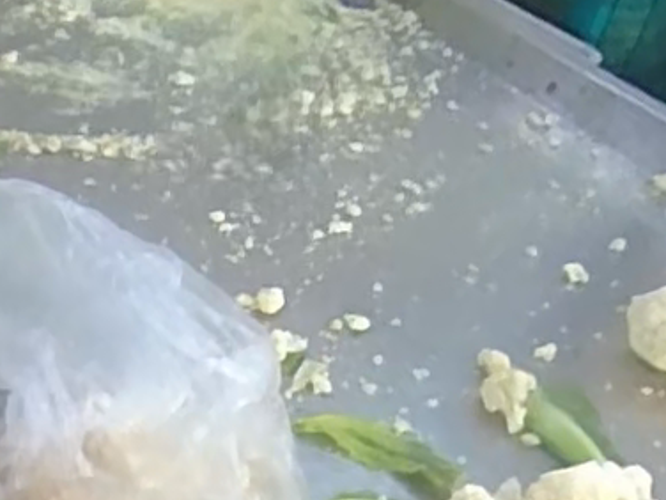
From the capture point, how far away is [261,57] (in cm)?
126.5

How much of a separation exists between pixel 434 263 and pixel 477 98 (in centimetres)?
31.3

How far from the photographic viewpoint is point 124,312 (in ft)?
1.902

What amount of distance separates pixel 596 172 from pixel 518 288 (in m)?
0.247

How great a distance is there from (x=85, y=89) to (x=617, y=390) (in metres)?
0.634

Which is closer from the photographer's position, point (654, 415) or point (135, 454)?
point (135, 454)

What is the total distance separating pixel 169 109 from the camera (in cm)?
116.5

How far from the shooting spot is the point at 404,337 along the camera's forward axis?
924 millimetres

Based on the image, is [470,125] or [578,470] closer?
[578,470]

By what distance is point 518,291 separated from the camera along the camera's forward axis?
0.987 metres

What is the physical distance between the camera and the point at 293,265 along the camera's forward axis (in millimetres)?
988

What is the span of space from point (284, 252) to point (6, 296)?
17.21 inches

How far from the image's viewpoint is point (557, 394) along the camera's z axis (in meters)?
0.849

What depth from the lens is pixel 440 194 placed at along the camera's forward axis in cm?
110.9

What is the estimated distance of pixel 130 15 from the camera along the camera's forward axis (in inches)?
52.60

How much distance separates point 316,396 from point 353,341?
0.249 ft

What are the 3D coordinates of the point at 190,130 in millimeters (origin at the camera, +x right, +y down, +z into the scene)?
(-150, -126, 1133)

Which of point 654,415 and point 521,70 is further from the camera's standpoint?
point 521,70

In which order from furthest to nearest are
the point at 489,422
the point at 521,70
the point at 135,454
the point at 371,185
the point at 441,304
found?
the point at 521,70 → the point at 371,185 → the point at 441,304 → the point at 489,422 → the point at 135,454

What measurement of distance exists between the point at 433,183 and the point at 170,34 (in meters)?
0.407

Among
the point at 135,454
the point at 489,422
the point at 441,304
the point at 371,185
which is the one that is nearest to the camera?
the point at 135,454

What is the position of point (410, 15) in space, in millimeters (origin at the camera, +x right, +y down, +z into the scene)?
(92, -291, 1394)

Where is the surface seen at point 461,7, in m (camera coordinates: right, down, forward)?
(0.157, -0.304, 1.425)
